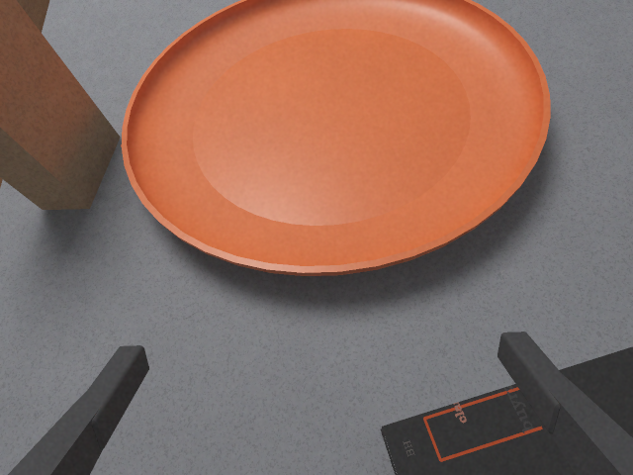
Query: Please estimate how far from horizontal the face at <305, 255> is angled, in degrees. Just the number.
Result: 21
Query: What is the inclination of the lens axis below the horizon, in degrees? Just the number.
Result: 59
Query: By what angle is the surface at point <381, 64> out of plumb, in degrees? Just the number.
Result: 90
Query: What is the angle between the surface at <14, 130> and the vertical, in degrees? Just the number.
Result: 0
